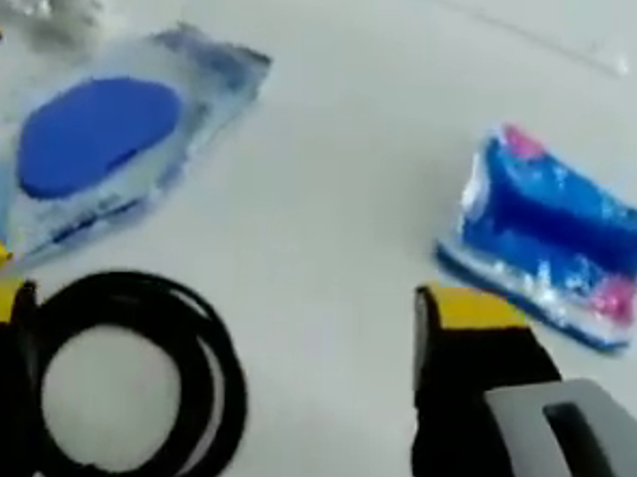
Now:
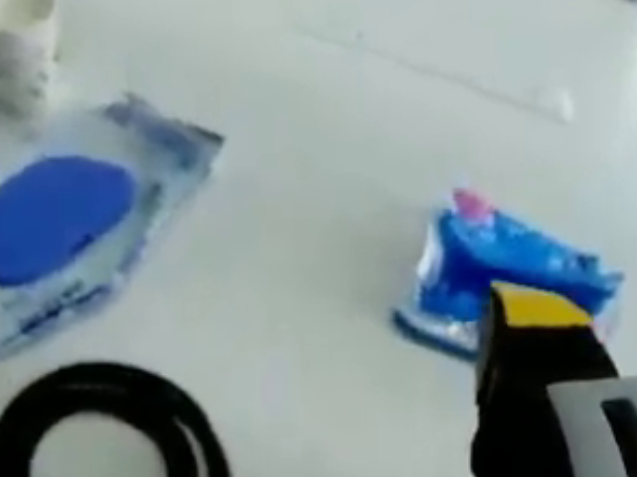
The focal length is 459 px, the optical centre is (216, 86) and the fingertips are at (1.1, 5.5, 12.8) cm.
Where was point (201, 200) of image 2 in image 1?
[248, 123]
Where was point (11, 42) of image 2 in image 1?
out of view
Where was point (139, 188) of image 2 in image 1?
[185, 108]
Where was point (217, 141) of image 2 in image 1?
[265, 62]
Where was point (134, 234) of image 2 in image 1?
[177, 150]
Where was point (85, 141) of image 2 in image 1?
[135, 63]
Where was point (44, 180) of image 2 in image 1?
[90, 99]
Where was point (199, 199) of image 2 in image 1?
[246, 122]
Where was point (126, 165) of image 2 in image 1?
[174, 86]
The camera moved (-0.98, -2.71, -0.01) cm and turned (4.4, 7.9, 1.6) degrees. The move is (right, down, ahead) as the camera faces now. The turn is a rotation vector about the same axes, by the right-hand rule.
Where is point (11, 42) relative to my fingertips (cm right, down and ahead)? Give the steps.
Match in image 1: out of view, so can't triangulate
Depth ≈ 29.8 cm
Right of the camera ≈ -14.4 cm
Down from the camera ≈ -3.1 cm
From the fingertips = (right, down, depth) − fingertips = (-14.4, -3.1, 29.8) − (1.1, 5.5, 12.8) = (-15.5, -8.6, 17.0) cm
Between the fingers? no
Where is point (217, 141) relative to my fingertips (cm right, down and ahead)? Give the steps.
Match in image 1: (265, 62)
Lens distortion: small
With the camera's turn undone = (265, 62) rotated by (-4.4, -7.9, -1.6) degrees = (201, 97)
Disparity in y = 97 − 141 = -44 px
Pixels from centre = 97 − 86 = 11 px
Depth = (focal length × move down − pixels from centre × move ahead) ÷ disparity = (459 × (-2.71) − 11 × (-0.01)) ÷ (-44) = (-1243.89 − (-0.11)) ÷ (-44) = -1243.78 ÷ (-44) = 28.3 cm
Right of the camera = (x − centre x) × depth ÷ focal length = (217 − 216) × 28.3 ÷ 459 = 0.1 cm
Down from the camera = (y − centre y) × depth ÷ focal length = (141 − 86) × 28.3 ÷ 459 = 3.4 cm
From the fingertips = (right, down, depth) − fingertips = (0.1, 3.4, 28.3) − (1.1, 5.5, 12.8) = (-1.0, -2.1, 15.5) cm
Between the fingers? no
